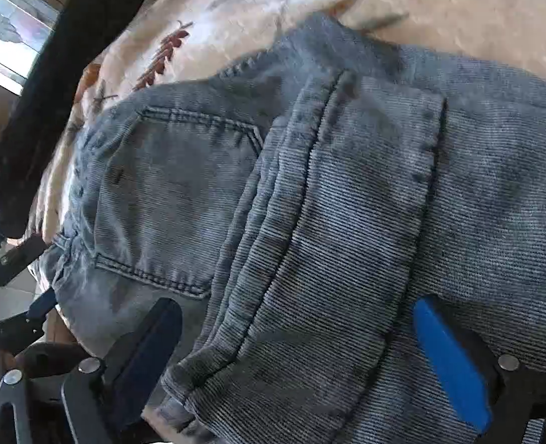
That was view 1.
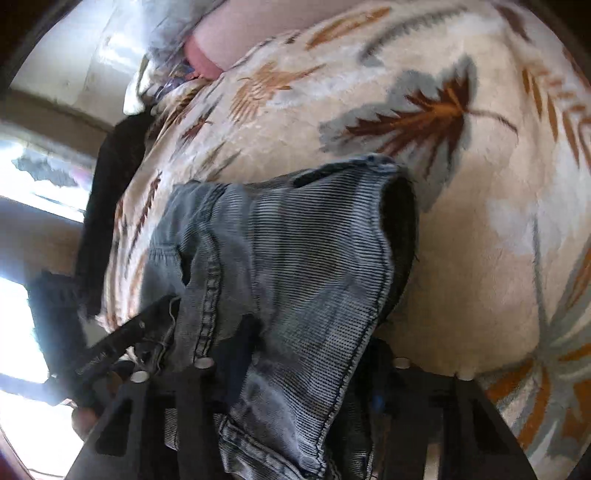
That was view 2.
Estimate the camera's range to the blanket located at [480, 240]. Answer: 0.082 m.
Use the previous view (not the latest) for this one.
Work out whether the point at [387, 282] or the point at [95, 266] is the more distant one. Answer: The point at [95, 266].
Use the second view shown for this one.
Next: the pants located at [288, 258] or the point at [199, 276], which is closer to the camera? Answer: The pants located at [288, 258].
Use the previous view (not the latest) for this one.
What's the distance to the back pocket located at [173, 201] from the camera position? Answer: 0.176 m.
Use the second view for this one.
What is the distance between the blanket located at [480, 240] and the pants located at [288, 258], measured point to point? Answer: 0.093 m.
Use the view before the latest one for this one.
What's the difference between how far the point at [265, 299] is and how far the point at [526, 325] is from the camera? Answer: 0.043 m.
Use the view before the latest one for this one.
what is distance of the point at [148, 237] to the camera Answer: 0.173 m.
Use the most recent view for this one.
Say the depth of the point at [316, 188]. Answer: 0.095 m.
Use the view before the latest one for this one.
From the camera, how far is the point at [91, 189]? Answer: 0.191 m.
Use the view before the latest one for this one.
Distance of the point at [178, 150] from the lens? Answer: 0.180 m.
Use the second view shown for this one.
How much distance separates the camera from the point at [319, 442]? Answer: 0.075 m.
